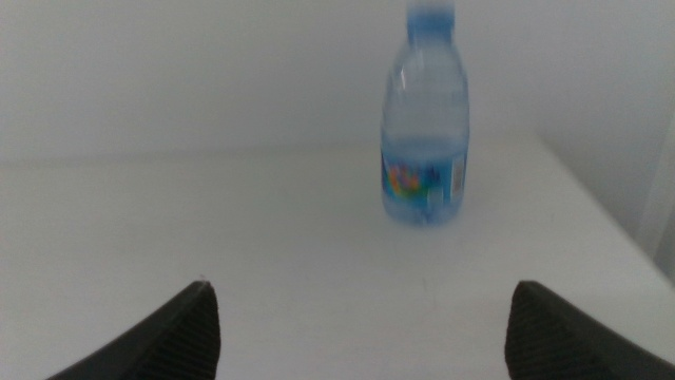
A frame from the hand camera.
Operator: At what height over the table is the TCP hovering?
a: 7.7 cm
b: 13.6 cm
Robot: b
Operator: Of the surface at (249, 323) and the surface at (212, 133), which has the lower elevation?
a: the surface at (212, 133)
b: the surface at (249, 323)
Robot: b
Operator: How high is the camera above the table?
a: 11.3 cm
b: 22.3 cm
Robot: b
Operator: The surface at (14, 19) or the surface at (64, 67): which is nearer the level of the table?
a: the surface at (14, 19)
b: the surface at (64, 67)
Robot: b
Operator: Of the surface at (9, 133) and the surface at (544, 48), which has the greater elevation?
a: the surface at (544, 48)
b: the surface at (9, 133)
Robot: a
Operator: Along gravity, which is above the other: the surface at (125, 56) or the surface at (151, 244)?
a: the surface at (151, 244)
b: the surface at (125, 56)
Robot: b
